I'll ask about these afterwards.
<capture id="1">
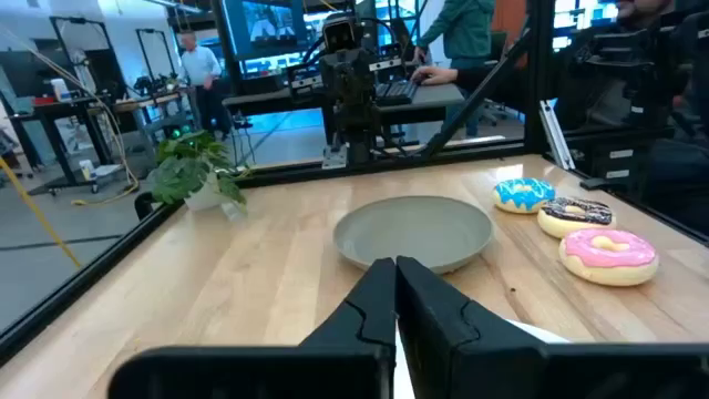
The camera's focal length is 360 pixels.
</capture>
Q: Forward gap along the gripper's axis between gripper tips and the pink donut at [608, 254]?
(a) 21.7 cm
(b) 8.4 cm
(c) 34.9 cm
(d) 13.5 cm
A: a
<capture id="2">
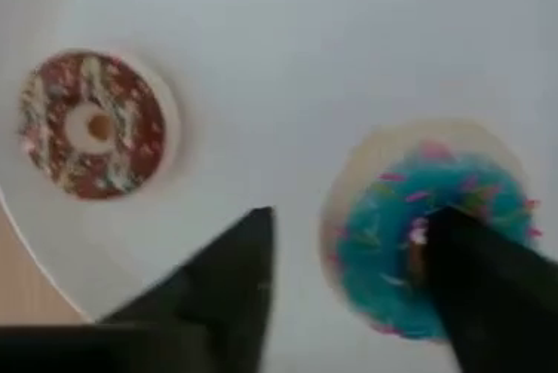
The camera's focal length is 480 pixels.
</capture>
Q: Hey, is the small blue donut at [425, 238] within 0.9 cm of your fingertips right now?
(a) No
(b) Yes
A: a
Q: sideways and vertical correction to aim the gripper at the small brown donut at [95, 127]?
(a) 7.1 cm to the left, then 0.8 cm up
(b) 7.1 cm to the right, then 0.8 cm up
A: a
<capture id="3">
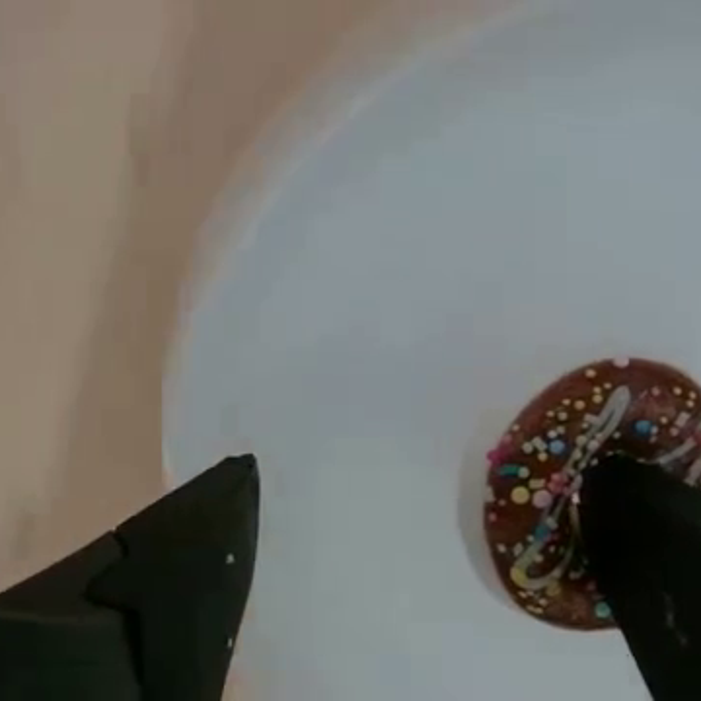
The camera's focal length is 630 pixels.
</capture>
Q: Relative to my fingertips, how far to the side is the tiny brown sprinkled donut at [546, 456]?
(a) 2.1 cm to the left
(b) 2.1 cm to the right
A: b
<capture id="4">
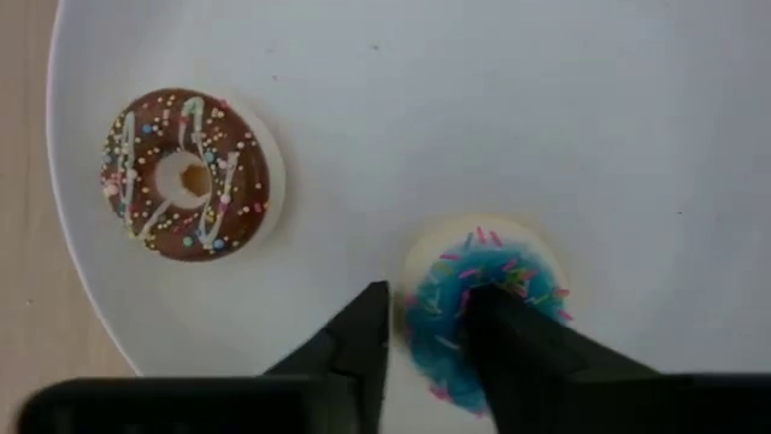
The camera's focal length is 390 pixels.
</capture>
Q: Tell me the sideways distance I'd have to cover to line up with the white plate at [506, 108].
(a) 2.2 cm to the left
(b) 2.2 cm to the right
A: b
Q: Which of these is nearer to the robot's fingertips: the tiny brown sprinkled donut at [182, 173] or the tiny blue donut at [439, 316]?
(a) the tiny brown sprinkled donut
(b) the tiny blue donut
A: b
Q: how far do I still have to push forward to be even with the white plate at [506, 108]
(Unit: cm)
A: 1.2 cm
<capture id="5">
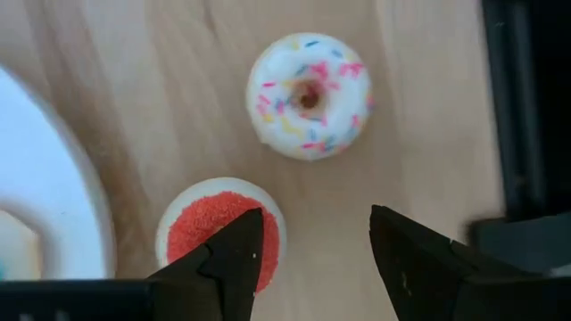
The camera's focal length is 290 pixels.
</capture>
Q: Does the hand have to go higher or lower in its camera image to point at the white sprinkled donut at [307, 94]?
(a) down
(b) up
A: b
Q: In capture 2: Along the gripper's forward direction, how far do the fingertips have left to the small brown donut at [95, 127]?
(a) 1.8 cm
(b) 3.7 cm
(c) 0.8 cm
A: b
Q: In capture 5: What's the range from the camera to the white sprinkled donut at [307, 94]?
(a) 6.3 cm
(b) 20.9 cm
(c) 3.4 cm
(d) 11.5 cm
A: d
